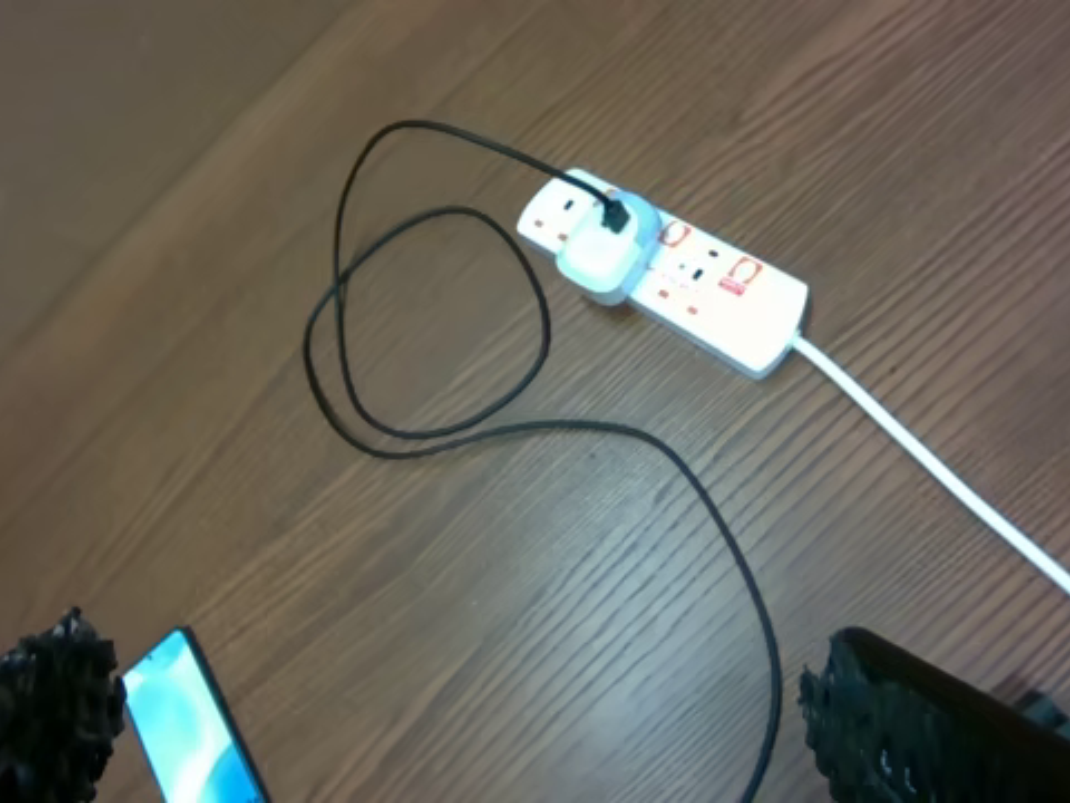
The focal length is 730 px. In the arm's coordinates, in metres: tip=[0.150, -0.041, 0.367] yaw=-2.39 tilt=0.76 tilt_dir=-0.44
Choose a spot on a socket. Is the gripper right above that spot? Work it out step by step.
Socket: pixel (712, 291)
Going straight down, the gripper lands at: (688, 613)
Gap right in the image ≈ 0.031 m
Gap up in the image ≈ 0.198 m
Image right, in the arm's axes = (cos(yaw), sin(yaw)) = (cos(-2.39), sin(-2.39)) = (-0.731, -0.683)
Image up, in the arm's axes = (-sin(yaw), cos(yaw)) = (0.683, -0.731)
Move = gap right * image right + gap up * image up = 0.031 * (-0.731, -0.683) + 0.198 * (0.683, -0.731) = (0.113, -0.166) m
New position = tip + move = (0.150, -0.041) + (0.113, -0.166) = (0.263, -0.207) m
Distance to move = sqrt(0.113^2 + (-0.166)^2) = 0.201 m
Lined up (within 0.02 m)? 0.201 >= 0.02, so no
